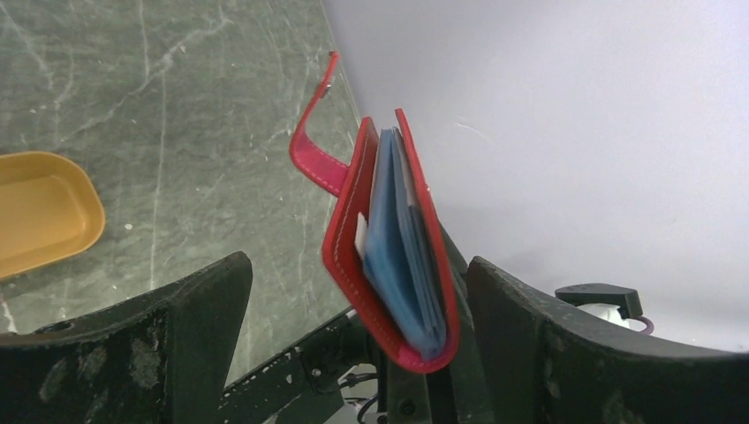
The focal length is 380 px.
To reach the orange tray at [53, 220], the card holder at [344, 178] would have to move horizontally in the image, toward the left.
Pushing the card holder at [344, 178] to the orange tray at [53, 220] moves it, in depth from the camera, farther
